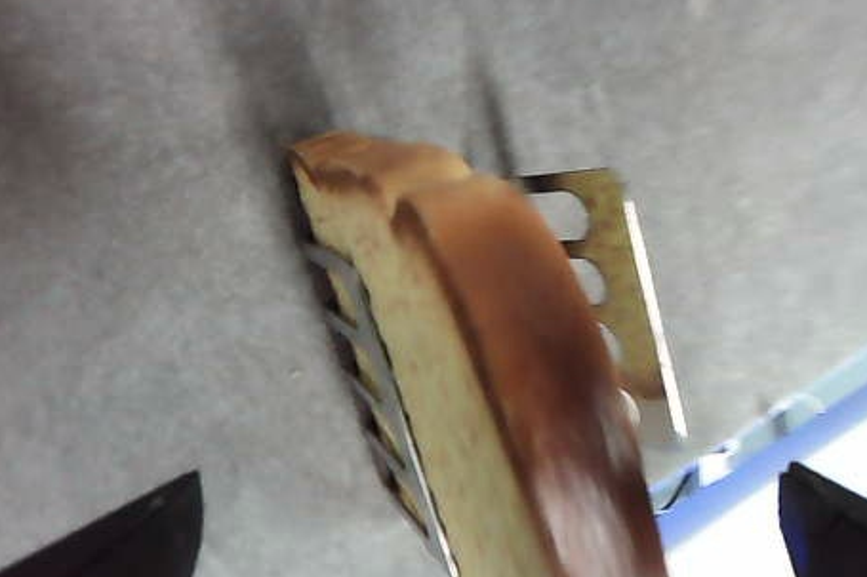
which direction should the robot hand go, and how much, to face the bread straight on
Answer in centimetres. Return JSON. Count right and up as positive.
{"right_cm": 0, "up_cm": 3}
How far into the scene is the bread, counting from the camera? Answer in centimetres. Return JSON.
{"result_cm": 10}
